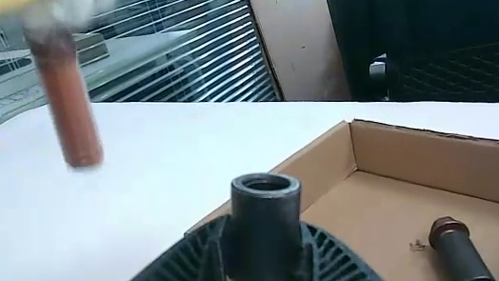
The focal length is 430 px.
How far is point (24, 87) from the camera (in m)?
0.780
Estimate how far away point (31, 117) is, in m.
0.624
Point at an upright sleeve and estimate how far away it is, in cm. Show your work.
Pixel: (265, 206)
Endpoints: (225, 245), (302, 245)
Span in pixels = 302 - 225 = 77 px
Physical span ~ 2.1 cm
Depth = focal length * physical span / span in pixels = 430 * 2.1 / 77 = 11.7 cm
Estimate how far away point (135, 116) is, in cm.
54.1
